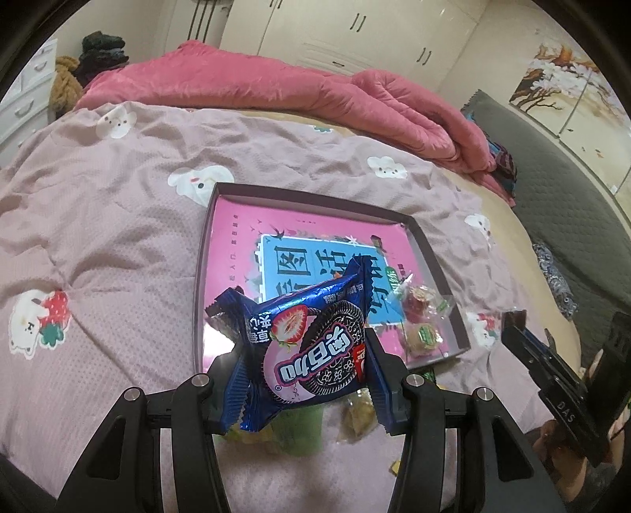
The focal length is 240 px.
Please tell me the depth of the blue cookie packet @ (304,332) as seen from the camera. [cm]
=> The depth is 9.1 centimetres.
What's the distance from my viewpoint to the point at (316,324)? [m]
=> Depth: 0.094 metres.
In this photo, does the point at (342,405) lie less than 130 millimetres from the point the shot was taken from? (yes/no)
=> No.
